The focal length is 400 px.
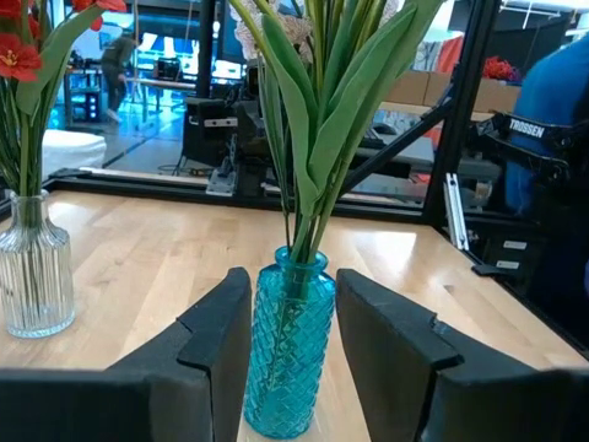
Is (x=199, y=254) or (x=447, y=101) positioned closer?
(x=199, y=254)

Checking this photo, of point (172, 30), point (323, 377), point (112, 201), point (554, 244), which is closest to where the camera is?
point (323, 377)

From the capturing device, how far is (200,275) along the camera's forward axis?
49.0cm

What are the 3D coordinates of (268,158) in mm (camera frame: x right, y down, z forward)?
(-51, -115, 742)

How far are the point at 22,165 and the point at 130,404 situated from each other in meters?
0.333

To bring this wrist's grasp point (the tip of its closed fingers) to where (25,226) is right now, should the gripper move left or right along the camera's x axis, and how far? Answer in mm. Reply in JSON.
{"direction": "left", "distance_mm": 226}

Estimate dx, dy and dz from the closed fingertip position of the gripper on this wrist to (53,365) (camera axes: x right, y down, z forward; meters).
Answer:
(-0.201, 0.100, 0.201)

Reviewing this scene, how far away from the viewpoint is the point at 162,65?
13.595ft

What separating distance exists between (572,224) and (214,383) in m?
0.930

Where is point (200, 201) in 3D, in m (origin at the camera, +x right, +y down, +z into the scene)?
(-0.182, -0.036, 0.754)

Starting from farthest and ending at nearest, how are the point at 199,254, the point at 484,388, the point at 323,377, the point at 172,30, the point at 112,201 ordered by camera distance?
the point at 172,30
the point at 112,201
the point at 199,254
the point at 323,377
the point at 484,388

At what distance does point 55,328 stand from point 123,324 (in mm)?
60

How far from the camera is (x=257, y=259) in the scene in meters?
0.555

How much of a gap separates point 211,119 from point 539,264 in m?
0.732

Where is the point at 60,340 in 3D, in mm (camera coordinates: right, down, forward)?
(-212, 108, 340)

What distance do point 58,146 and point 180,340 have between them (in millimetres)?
2547

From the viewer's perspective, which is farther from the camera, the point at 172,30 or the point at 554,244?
the point at 172,30

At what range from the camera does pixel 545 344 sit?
18.04 inches

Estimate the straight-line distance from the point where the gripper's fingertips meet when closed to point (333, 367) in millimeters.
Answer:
283

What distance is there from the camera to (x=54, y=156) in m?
2.176

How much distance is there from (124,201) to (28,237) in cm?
39.6

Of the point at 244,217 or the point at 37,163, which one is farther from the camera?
the point at 244,217

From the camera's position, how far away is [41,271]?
324 mm

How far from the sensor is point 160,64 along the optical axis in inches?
163.01

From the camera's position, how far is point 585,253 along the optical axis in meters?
0.826

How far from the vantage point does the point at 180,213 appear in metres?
0.689

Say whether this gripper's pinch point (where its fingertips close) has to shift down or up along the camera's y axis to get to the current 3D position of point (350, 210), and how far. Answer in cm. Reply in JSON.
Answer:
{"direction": "up", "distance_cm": 4.0}
